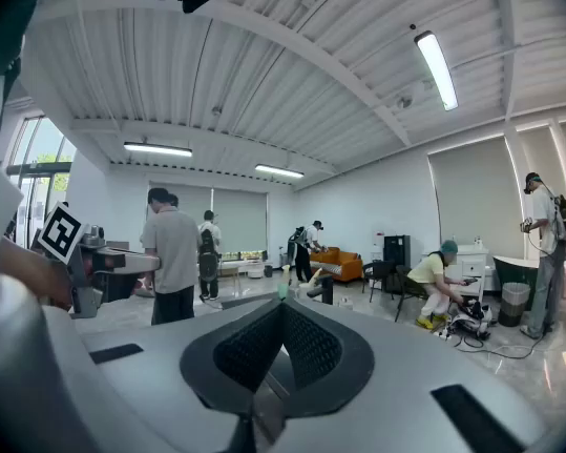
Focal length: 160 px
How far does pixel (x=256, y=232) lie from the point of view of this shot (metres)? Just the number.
4.692
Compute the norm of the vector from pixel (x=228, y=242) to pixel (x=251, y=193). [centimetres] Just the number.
156.8
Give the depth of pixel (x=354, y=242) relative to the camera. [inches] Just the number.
136.7
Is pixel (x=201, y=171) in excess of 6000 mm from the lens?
No.
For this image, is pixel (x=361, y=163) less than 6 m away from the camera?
Yes.
